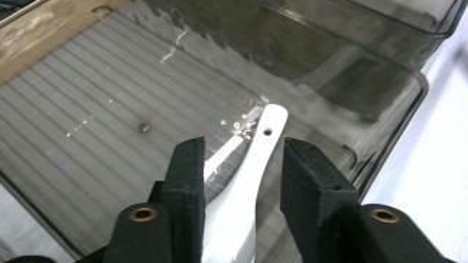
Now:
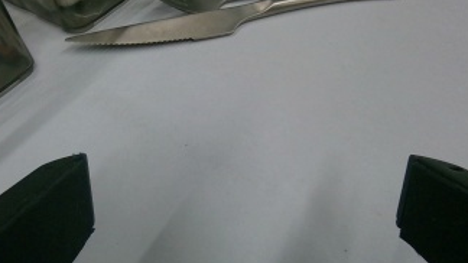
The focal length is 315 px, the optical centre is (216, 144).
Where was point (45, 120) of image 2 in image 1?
out of view
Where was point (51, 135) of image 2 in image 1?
out of view
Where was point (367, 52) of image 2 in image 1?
out of view
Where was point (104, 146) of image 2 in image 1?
out of view
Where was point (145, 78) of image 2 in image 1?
out of view
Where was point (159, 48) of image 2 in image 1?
out of view
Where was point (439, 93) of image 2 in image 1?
out of view
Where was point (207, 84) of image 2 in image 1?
out of view
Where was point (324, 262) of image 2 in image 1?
out of view
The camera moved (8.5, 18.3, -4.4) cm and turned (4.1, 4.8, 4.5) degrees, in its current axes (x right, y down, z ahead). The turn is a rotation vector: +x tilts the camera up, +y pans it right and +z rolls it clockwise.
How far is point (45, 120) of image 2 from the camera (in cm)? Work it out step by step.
Match in image 1: out of view, so can't triangulate
Depth ~ 15.3 cm
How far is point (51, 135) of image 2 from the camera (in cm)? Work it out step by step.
Match in image 1: out of view, so can't triangulate
Depth ~ 14.9 cm
